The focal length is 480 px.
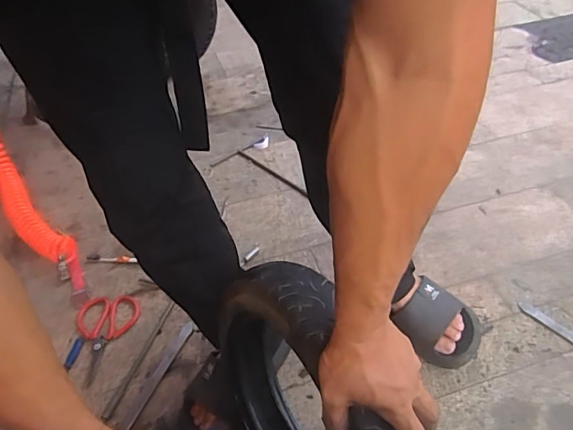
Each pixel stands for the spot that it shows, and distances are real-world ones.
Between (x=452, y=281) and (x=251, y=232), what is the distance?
0.434 metres

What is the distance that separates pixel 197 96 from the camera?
54.4 cm

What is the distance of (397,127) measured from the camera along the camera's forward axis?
0.270 meters

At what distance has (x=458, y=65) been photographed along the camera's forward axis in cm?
24.6

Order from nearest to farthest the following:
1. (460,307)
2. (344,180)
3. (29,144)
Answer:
(344,180)
(460,307)
(29,144)

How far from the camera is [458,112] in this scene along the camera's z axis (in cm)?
26.3

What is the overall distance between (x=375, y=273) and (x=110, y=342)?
2.129 feet

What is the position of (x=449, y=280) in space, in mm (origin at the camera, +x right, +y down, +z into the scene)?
(318, 129, 901)

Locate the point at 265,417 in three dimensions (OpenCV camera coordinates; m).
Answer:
(-0.029, 0.288, 0.646)

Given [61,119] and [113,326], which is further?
[113,326]

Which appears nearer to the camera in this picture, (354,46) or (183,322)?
(354,46)

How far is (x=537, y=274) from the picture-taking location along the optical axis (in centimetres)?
88.2

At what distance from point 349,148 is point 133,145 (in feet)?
1.060

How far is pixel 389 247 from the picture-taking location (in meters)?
0.320

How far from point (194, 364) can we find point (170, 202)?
0.354 meters

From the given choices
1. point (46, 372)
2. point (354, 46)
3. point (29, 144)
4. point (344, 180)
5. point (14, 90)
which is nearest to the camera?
point (354, 46)

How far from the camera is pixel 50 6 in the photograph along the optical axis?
0.487 metres

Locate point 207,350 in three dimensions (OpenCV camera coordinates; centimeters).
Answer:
(-13.6, 24.1, 82.5)

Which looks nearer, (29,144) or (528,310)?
(528,310)

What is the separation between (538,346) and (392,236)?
619 millimetres

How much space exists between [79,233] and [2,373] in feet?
2.515

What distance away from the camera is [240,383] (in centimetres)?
65.7

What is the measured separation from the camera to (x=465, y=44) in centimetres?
24.2
